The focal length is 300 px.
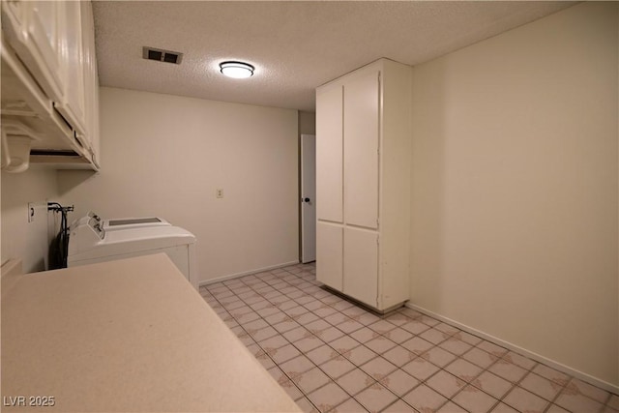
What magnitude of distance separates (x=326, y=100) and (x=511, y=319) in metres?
2.53

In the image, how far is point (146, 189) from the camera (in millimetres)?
3332

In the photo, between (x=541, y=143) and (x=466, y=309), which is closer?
(x=541, y=143)

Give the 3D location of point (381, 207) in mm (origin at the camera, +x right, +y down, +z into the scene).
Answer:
(637, 9, 2660)

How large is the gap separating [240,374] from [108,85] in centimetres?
345

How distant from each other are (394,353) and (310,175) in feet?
9.48

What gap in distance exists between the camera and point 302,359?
7.07 ft

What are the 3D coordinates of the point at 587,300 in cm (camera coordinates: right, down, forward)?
(170, 57, 184)

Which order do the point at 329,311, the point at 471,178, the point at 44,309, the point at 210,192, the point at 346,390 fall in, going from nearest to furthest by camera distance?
1. the point at 44,309
2. the point at 346,390
3. the point at 471,178
4. the point at 329,311
5. the point at 210,192

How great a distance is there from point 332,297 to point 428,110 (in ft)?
6.88

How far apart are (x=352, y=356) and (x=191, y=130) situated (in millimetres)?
2982

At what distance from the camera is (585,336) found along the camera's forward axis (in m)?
1.86

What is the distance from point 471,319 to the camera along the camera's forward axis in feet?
8.06

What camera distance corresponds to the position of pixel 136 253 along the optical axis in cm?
211

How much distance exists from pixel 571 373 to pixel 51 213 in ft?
13.0

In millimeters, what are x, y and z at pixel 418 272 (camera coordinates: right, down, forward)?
(1033, 624, 2857)

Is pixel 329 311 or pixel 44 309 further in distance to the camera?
pixel 329 311

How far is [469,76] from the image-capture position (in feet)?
7.76

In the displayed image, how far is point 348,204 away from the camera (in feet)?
9.83

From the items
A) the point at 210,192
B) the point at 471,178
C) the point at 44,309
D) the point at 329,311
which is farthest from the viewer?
the point at 210,192

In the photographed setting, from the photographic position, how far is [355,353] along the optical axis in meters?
2.21

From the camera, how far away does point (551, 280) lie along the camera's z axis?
1.99 m

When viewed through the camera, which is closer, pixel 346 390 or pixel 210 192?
pixel 346 390
